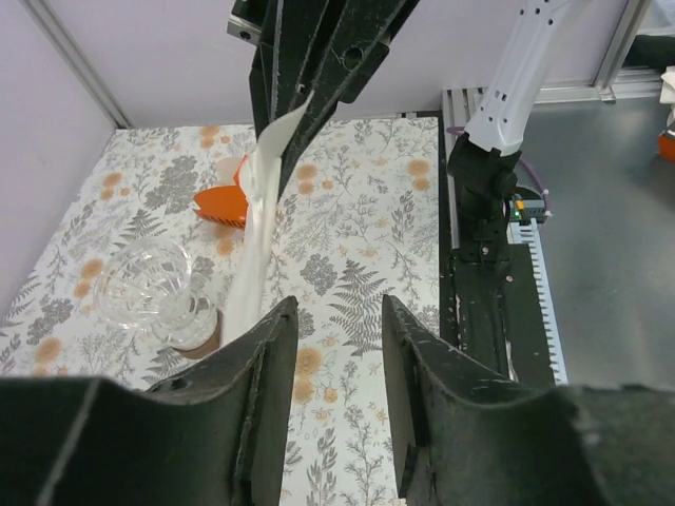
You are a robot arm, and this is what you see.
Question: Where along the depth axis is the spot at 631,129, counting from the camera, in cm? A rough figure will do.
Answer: Roughly 71 cm.

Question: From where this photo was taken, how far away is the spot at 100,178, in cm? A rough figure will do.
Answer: Roughly 84 cm.

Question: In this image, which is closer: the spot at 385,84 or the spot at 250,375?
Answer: The spot at 250,375.

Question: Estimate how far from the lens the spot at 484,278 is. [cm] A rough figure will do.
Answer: Roughly 59 cm.

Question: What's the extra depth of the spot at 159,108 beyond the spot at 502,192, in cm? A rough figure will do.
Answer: Roughly 38 cm.

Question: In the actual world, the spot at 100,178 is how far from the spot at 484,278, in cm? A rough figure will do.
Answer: Roughly 76 cm.

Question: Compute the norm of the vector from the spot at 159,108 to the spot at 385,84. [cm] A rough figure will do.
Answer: Roughly 51 cm.

